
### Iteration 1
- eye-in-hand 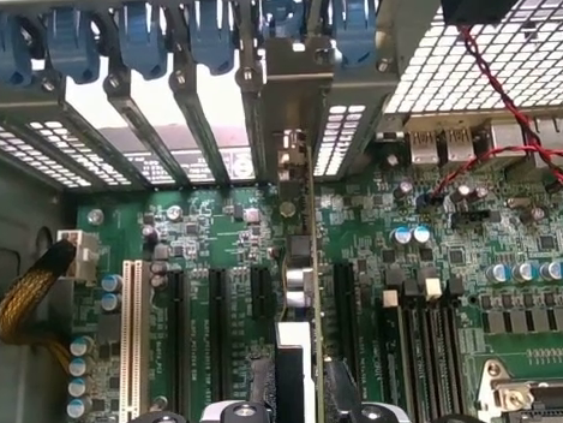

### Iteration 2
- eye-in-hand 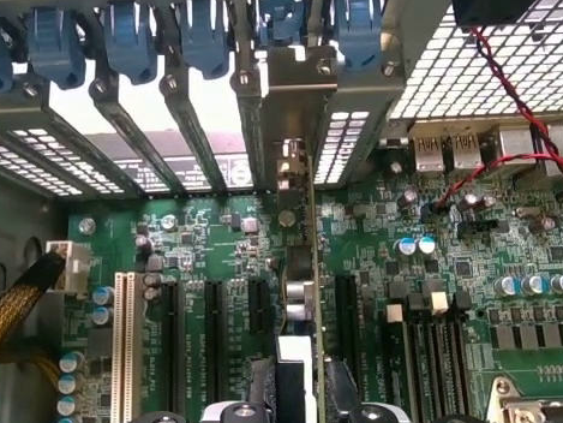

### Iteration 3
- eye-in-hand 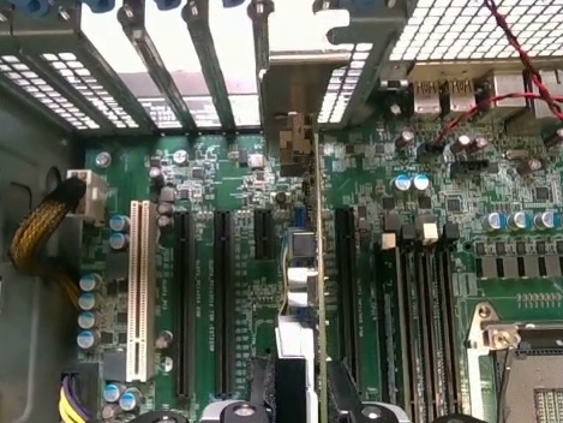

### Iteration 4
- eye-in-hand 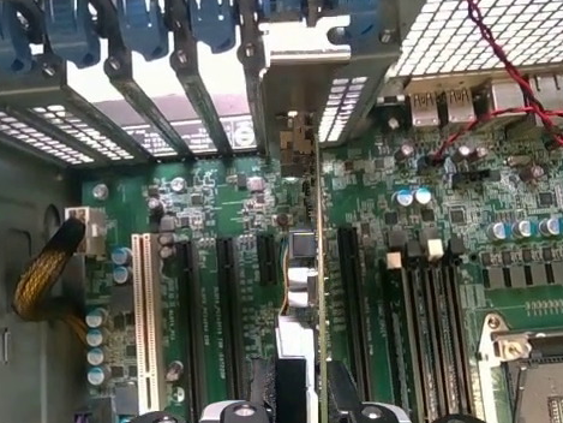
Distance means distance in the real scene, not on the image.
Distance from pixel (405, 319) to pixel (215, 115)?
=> A straight line from pixel (215, 115) to pixel (405, 319) would be 13.6 centimetres long.
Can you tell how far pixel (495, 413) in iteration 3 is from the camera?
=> Along the camera's viewing axis, pixel (495, 413) in iteration 3 is 23.2 centimetres out.
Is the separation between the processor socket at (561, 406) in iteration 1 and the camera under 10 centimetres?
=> No.
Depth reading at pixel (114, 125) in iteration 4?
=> Pixel (114, 125) in iteration 4 has a depth from the camera of 18.4 centimetres.
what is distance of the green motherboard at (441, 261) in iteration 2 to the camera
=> The green motherboard at (441, 261) in iteration 2 has a depth from the camera of 23.2 centimetres.
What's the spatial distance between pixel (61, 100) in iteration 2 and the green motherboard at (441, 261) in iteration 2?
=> The actual distance between pixel (61, 100) in iteration 2 and the green motherboard at (441, 261) in iteration 2 is close to 18.1 centimetres.
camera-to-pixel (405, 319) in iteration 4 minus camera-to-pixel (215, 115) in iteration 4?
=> How much farther pixel (405, 319) in iteration 4 is than pixel (215, 115) in iteration 4 from the camera: 5.2 centimetres.
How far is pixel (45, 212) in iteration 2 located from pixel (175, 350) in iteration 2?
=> distance from pixel (45, 212) in iteration 2 to pixel (175, 350) in iteration 2 is roughly 9.3 centimetres
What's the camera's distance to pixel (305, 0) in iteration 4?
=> The range from the camera to pixel (305, 0) in iteration 4 is 13.6 centimetres.
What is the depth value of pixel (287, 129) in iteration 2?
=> Pixel (287, 129) in iteration 2 sits 15.8 centimetres from the camera.
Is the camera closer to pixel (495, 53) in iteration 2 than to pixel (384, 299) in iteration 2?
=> Yes.
